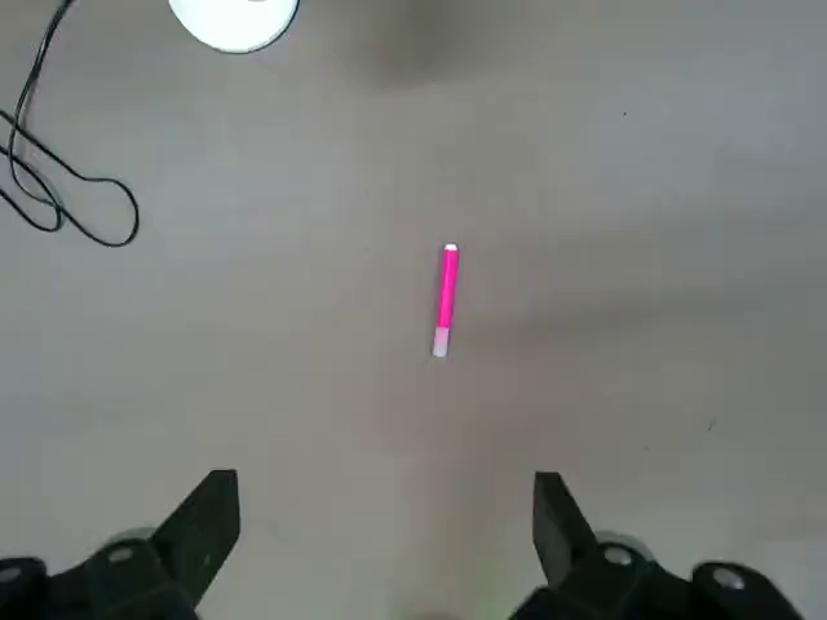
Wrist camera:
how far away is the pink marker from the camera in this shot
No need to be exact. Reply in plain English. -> Seen from the camera, the pink marker lies at a depth of 57 cm.
